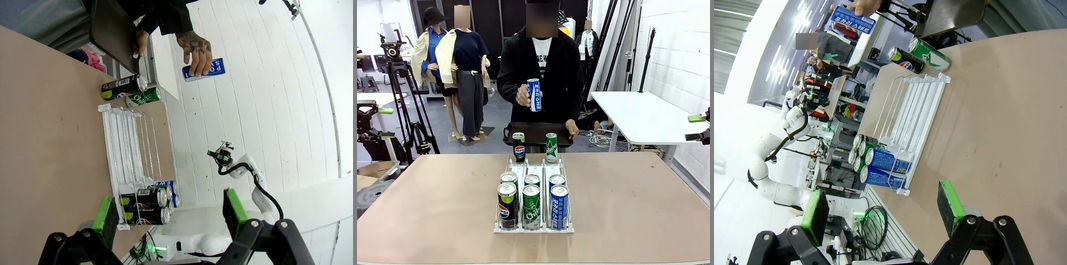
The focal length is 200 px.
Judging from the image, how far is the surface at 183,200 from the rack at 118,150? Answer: A straight line from the surface at 183,200 to the rack at 118,150 would be 1.71 meters long.
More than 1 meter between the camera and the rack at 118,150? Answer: No.
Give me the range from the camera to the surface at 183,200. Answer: In camera coordinates, the surface at 183,200 has a depth of 2.16 meters.
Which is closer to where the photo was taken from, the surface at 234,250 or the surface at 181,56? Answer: Weighing the surface at 234,250 against the surface at 181,56 for camera distance, the nearer is the surface at 234,250.
